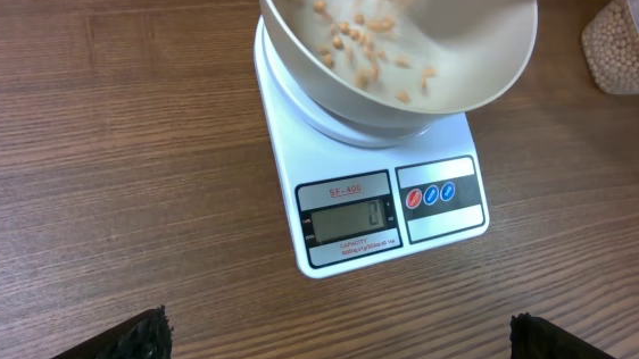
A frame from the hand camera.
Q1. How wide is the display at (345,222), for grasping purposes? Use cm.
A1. 2.0 centimetres

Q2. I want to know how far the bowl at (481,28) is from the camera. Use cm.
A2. 24.9 centimetres

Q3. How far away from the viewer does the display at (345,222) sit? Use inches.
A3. 9.7 inches

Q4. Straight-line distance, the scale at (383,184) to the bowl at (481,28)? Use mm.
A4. 125 millimetres

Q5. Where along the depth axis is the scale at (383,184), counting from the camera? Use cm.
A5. 25.7 centimetres

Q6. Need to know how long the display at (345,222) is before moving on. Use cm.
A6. 4.9 centimetres

